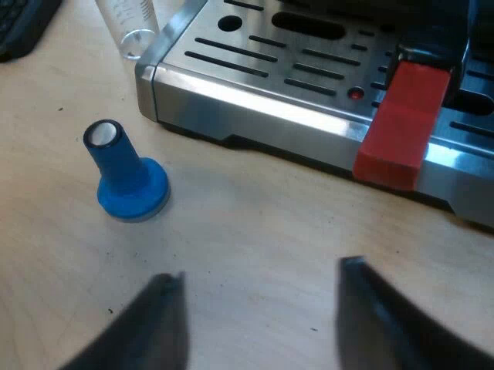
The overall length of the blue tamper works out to 2.9 inches.
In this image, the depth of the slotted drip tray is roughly 13.1 inches.
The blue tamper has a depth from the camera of 12.3 inches.
